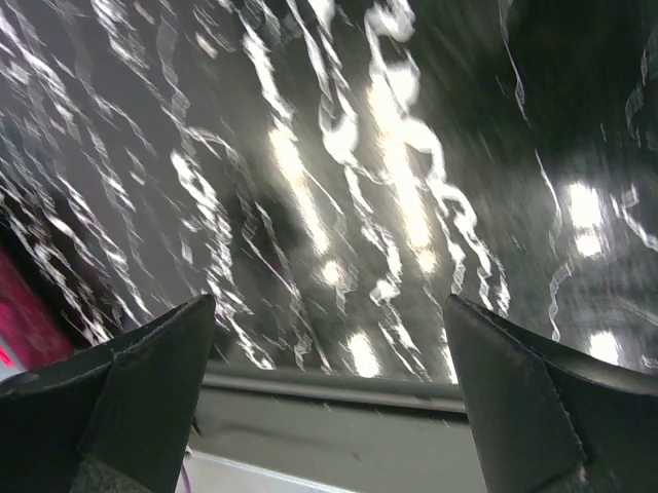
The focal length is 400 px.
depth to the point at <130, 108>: 29 cm
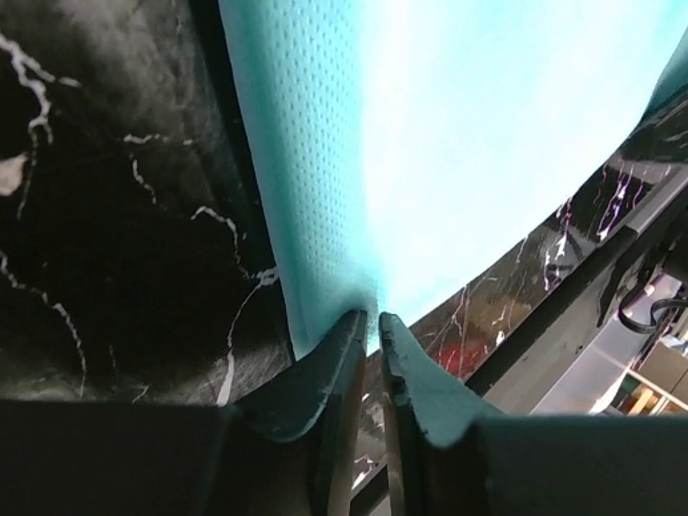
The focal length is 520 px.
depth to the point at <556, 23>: 14 cm
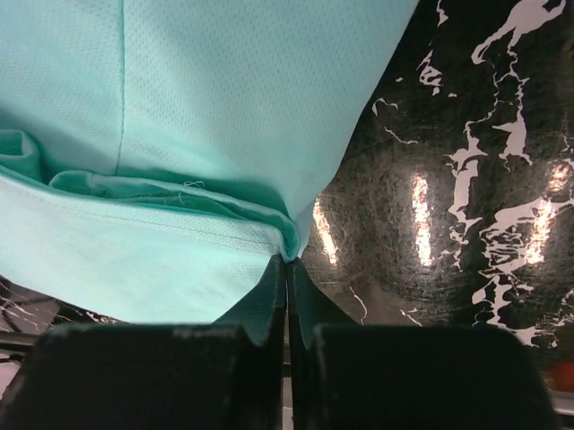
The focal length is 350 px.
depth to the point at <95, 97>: 13 cm
